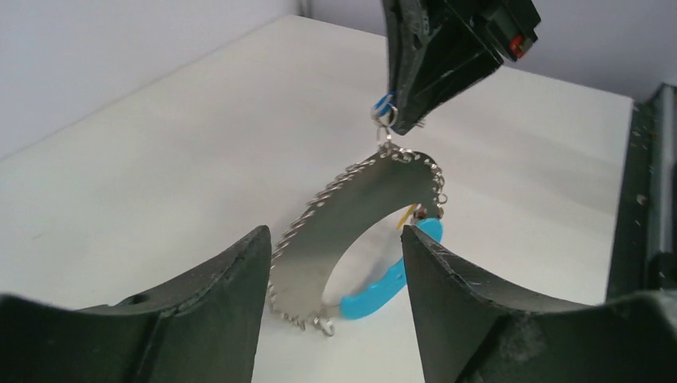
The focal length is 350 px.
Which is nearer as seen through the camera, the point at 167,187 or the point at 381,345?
the point at 381,345

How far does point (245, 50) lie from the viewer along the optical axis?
67.9cm

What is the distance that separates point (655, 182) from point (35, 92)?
2.667 feet

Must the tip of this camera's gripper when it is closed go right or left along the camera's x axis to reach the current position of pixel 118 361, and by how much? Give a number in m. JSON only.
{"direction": "left", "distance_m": 0.032}

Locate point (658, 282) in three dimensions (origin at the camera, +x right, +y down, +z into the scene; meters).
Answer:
(0.298, 0.083, 0.321)

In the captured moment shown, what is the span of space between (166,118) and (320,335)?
0.416 m

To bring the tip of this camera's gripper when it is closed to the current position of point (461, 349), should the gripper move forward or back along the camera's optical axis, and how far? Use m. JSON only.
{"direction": "back", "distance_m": 0.070}

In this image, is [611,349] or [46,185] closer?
[611,349]

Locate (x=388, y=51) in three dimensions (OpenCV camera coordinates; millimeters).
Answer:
(29, -89, 213)

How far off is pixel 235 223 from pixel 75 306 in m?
0.161

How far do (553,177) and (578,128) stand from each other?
0.126 m

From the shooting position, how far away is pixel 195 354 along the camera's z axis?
2.84 inches

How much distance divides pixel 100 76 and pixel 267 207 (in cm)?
37.6

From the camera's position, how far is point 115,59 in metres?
0.538

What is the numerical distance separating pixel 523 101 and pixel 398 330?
1.405 feet

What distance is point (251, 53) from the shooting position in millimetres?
671

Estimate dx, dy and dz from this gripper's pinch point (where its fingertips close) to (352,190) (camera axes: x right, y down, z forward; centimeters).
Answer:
(1.0, -2.0, 10.0)

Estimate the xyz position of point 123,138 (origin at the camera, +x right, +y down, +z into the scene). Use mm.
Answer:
(-314, -81, 491)

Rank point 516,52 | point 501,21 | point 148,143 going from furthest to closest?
point 148,143
point 516,52
point 501,21

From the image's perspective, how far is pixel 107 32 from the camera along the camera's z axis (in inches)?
20.27

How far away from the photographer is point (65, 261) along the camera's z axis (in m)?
0.350

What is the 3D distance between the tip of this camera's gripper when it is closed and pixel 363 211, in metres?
0.113

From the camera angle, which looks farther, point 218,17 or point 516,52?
point 218,17

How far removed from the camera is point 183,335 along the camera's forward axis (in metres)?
0.066

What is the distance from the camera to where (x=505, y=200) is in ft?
1.299

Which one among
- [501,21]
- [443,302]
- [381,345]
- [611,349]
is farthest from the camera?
[381,345]

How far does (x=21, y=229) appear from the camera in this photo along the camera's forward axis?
1.250ft
